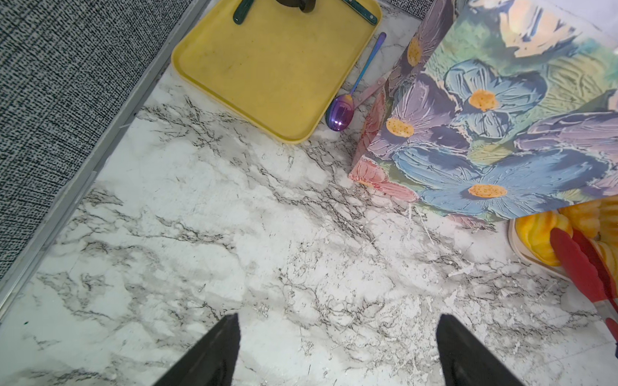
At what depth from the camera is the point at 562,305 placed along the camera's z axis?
0.35m

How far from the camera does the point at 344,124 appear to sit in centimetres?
36.5

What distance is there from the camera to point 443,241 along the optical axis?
0.35m

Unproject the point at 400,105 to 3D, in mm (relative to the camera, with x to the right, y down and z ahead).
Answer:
(77, -68, 196)

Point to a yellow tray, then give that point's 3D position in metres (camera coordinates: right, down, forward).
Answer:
(271, 65), at (-0.055, -0.184, 0.383)

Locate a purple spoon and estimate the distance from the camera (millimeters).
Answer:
[340, 112], 363 millimeters

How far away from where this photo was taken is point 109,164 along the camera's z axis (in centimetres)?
33.2

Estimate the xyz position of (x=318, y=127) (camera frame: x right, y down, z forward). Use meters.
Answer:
(0.016, -0.092, 0.371)

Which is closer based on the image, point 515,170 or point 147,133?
point 515,170

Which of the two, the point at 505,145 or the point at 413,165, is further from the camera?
the point at 413,165

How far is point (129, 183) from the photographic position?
33.0 centimetres

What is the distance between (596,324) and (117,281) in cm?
67.3

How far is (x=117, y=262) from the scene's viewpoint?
31.1 centimetres

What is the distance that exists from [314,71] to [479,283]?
0.39 m

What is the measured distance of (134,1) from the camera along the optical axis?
36.0cm

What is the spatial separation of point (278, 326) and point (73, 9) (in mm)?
412

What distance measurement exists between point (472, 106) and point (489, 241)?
277 mm

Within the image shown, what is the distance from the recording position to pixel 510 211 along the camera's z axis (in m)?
0.28

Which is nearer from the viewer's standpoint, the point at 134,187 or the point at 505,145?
the point at 505,145
